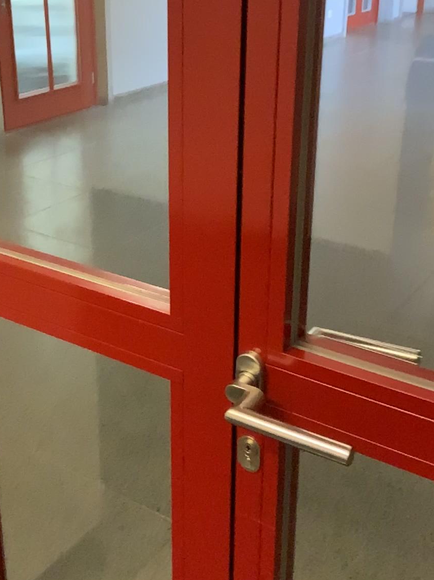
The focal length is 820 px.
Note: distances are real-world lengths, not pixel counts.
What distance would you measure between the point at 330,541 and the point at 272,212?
1592mm

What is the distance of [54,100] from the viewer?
1722 millimetres

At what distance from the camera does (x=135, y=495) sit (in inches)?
94.3

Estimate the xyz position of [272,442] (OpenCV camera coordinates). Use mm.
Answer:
(64, 176, 976)

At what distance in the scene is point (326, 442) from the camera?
0.86 metres

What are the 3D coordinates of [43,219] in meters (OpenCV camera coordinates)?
(-0.39, -0.16, 1.80)

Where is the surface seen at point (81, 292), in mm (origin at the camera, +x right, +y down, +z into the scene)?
(-179, 4, 1075)

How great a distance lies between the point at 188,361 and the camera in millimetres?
991

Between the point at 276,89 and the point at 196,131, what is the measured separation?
11 centimetres

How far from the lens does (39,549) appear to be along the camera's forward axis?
2.08 metres

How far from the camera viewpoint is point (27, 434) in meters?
1.88

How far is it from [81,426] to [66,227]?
0.59 meters

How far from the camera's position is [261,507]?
1.01 m

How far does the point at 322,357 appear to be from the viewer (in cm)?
92

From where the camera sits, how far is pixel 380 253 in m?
3.99
